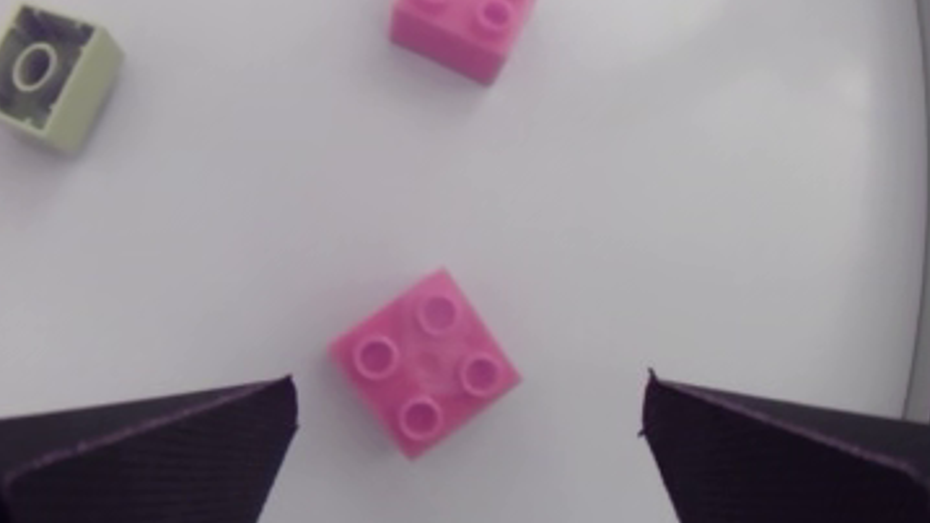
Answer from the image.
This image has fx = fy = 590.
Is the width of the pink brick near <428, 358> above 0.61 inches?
Yep
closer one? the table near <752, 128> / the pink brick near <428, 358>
pink brick
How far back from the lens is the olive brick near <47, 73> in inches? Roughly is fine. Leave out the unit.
4
